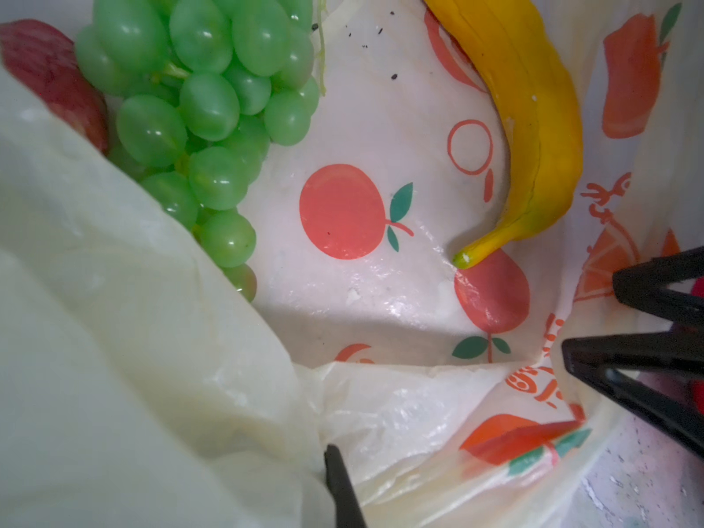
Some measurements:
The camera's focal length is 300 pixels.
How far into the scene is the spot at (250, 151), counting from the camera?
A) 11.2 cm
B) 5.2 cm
A) 11.2 cm

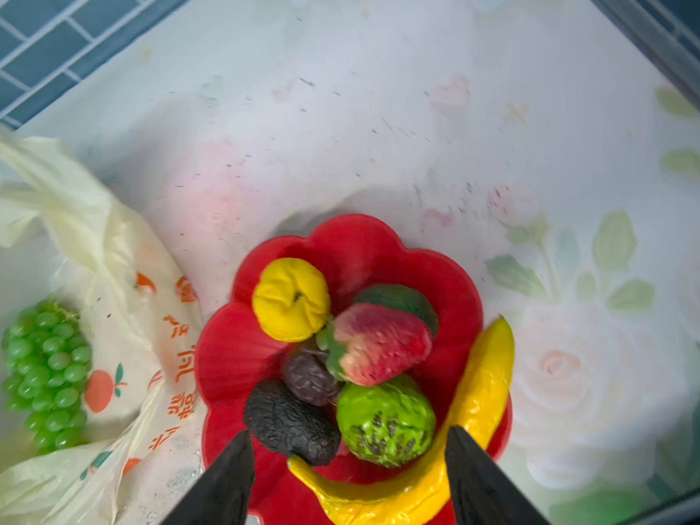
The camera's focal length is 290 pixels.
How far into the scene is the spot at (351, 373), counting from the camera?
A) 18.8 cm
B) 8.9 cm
A) 18.8 cm

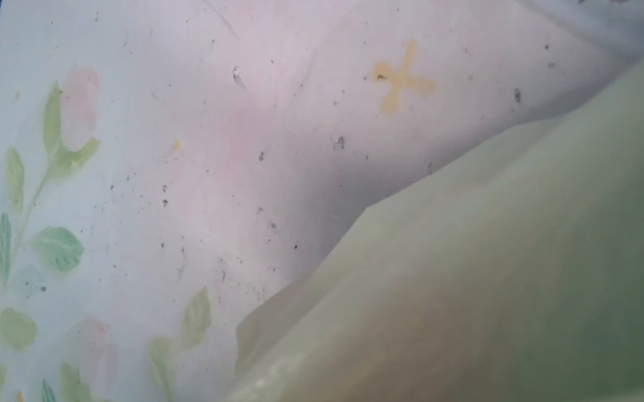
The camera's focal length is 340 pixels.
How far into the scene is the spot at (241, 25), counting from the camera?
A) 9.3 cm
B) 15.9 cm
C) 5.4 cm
B) 15.9 cm

